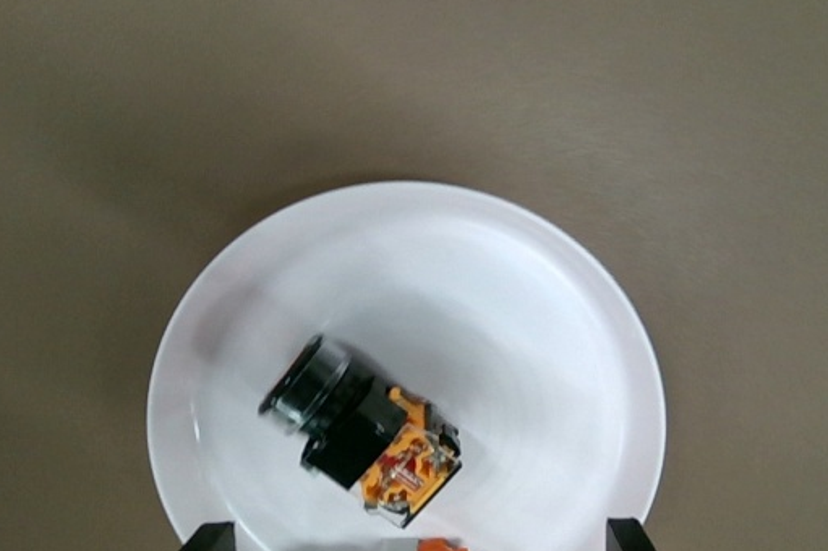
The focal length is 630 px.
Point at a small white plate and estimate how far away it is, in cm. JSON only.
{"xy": [478, 307], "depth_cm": 22.9}
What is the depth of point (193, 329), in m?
0.220
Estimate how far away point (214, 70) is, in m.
0.213
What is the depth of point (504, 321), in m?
0.230
